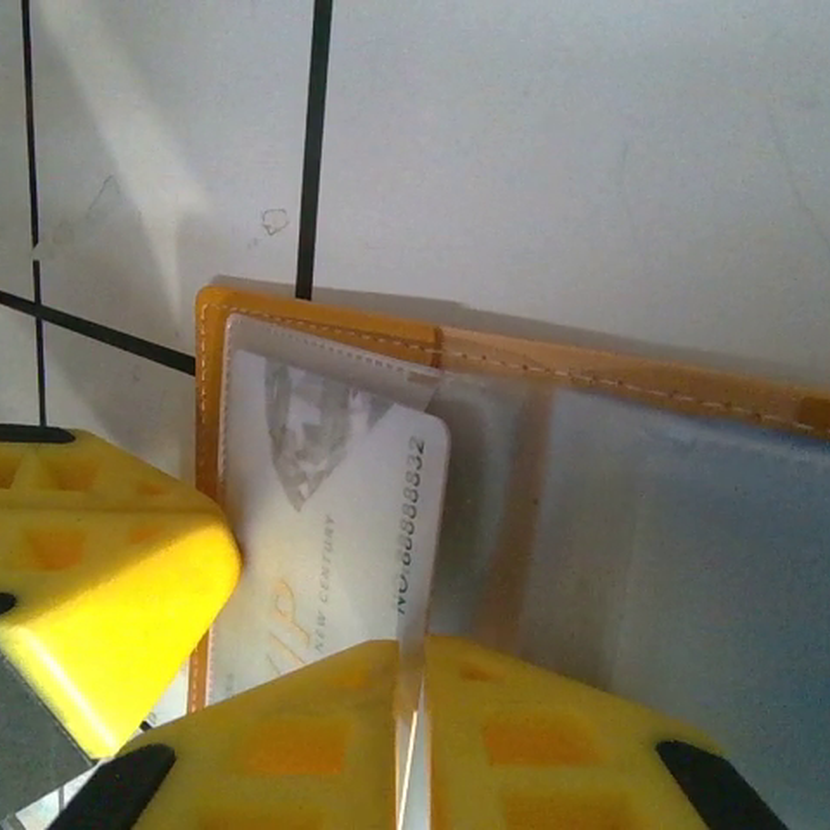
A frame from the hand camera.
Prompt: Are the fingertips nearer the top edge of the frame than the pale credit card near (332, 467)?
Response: No.

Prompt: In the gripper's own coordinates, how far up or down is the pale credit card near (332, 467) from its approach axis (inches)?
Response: Up by 0.8 inches.

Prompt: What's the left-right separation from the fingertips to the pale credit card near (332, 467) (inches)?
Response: Left by 0.5 inches.

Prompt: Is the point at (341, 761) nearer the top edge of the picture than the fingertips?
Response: No.

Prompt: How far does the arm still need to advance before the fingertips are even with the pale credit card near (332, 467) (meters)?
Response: 0.022 meters.

